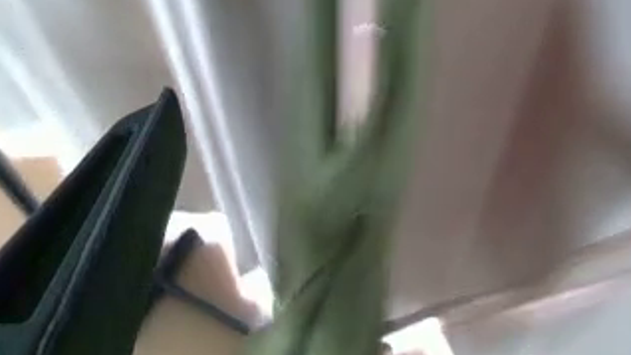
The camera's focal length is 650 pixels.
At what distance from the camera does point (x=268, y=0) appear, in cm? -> 51.7 cm.
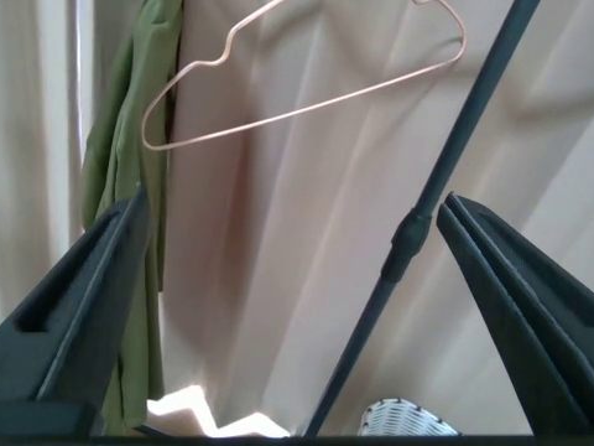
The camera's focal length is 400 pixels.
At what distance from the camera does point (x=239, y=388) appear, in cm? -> 101.4 cm.
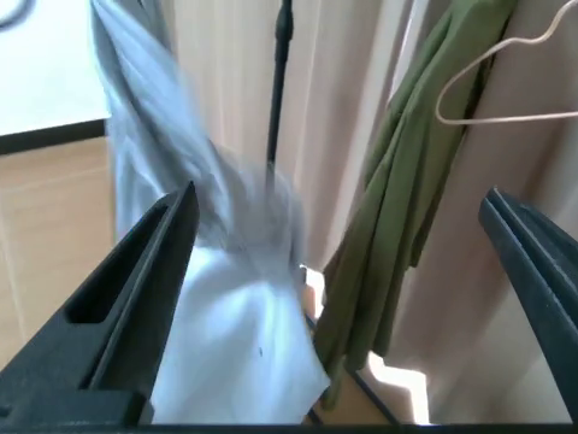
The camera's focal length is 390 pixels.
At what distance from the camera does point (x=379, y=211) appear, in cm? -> 41.6 cm.
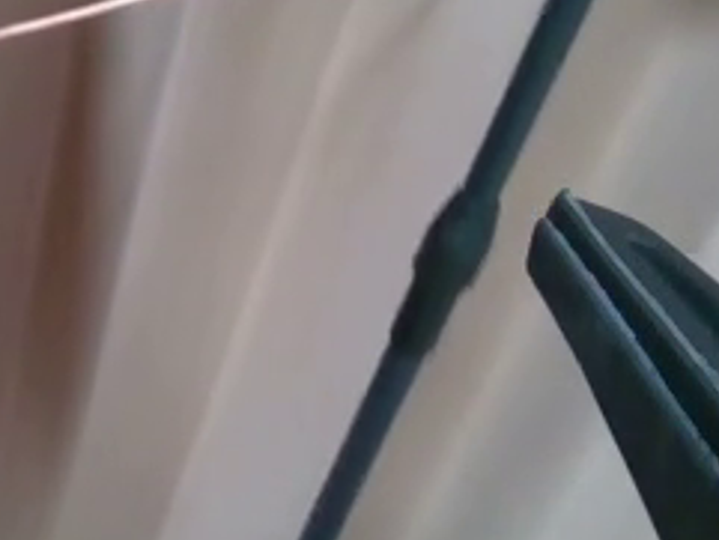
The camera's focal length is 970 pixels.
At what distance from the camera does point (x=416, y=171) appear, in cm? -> 74.9 cm.
